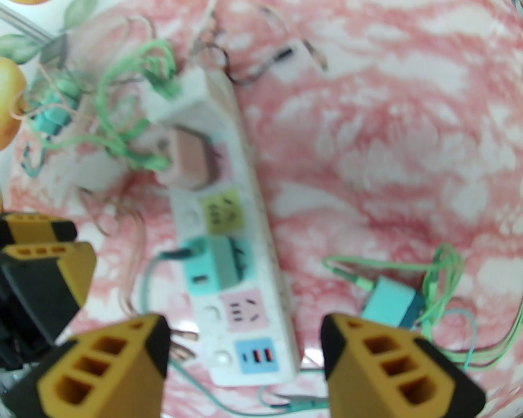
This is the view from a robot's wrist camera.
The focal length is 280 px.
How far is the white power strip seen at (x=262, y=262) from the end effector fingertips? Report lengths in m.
0.117 metres
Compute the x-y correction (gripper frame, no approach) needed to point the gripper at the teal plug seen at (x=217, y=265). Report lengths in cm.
2.1 centimetres to the left / 3.5 centimetres down
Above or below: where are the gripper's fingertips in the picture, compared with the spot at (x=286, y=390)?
above
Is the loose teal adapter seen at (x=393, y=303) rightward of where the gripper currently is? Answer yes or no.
yes
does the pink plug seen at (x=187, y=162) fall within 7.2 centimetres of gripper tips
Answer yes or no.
no
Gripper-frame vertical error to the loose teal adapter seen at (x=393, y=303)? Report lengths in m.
0.064 metres down
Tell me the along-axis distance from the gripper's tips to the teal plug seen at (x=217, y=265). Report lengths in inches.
3.1 inches
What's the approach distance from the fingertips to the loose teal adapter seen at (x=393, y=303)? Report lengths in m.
0.058 metres
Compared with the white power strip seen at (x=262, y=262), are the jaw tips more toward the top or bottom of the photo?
bottom
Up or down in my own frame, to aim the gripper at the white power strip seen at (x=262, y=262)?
down
